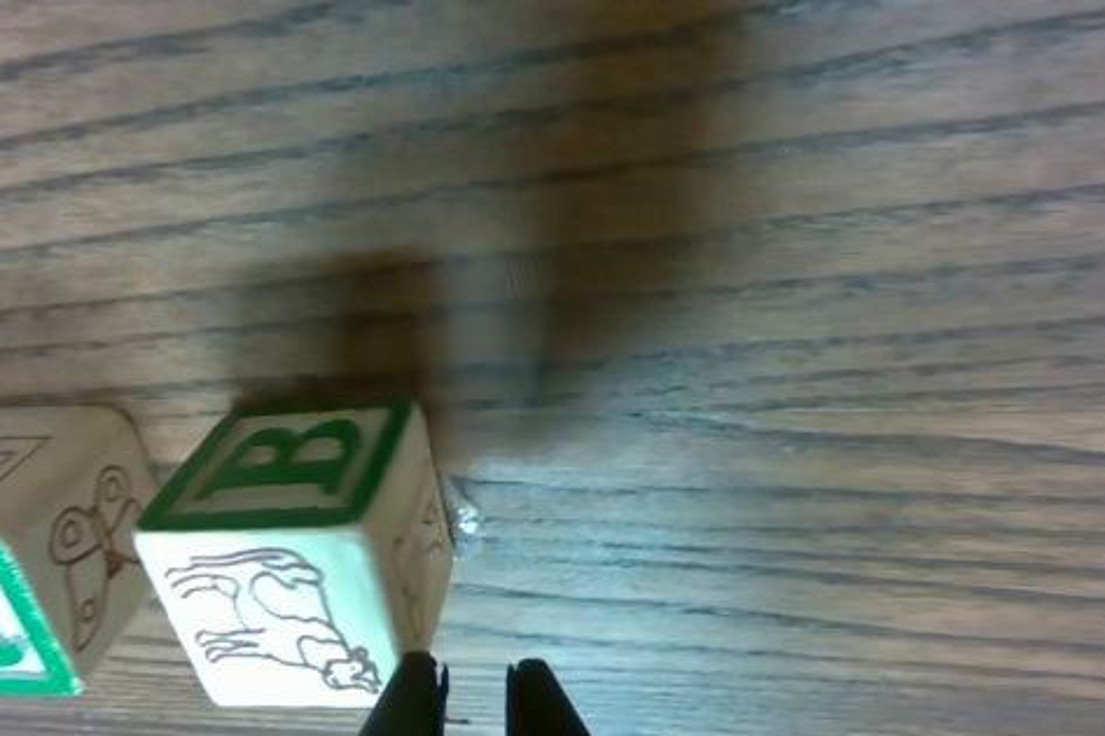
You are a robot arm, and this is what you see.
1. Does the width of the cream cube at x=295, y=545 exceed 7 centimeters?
no
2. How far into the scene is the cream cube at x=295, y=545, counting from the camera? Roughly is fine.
around 9 centimeters
